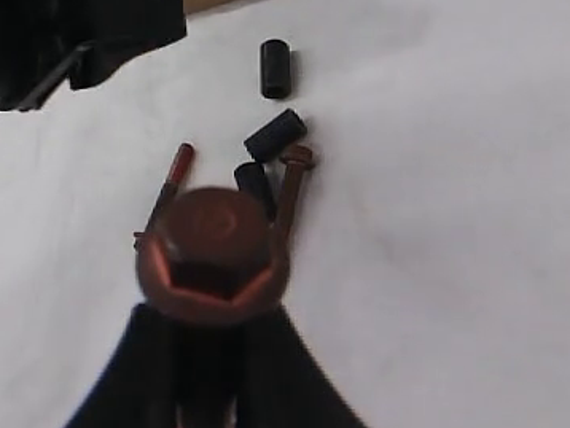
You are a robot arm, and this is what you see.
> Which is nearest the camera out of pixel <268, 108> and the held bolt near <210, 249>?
The held bolt near <210, 249>.
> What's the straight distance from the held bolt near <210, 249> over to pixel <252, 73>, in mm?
420 mm.
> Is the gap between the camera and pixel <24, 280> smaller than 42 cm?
No.
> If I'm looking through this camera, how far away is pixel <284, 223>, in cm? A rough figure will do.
44 cm.
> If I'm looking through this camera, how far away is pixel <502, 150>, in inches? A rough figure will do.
16 in.
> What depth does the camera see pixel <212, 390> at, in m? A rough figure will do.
0.11 m.
